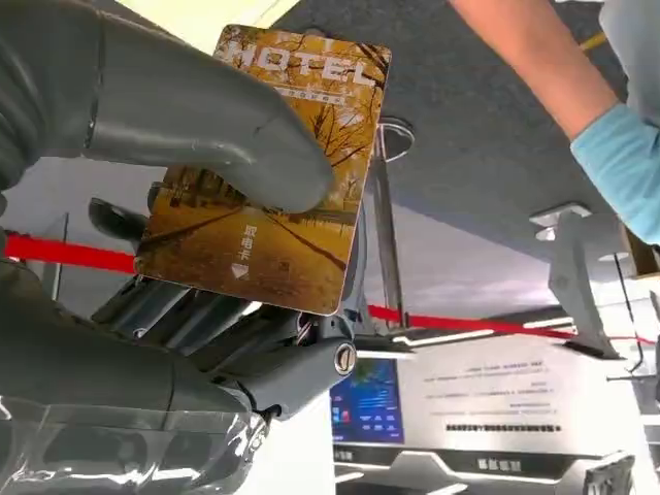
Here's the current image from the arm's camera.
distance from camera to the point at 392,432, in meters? 8.317
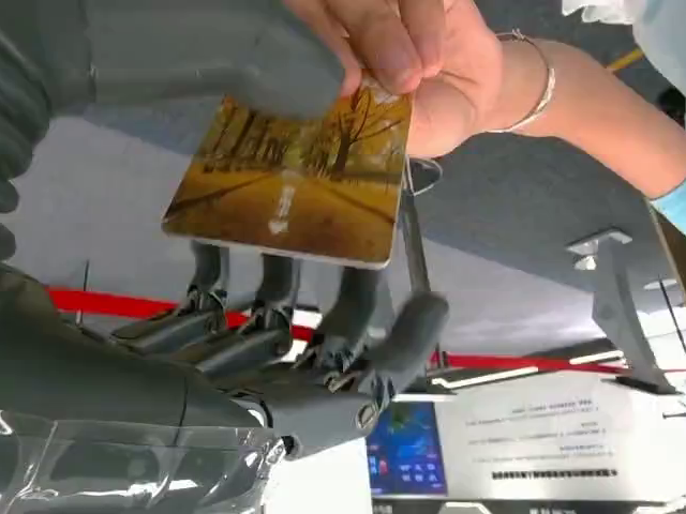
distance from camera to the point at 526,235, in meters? 2.930
